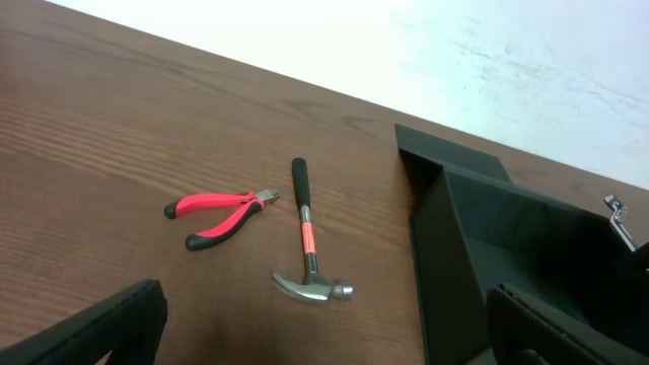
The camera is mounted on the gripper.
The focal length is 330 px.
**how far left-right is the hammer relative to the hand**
Around 0.2 in left.

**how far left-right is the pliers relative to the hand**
Around 2.9 in left.

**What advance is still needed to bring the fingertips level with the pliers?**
About 8.1 in, forward only.

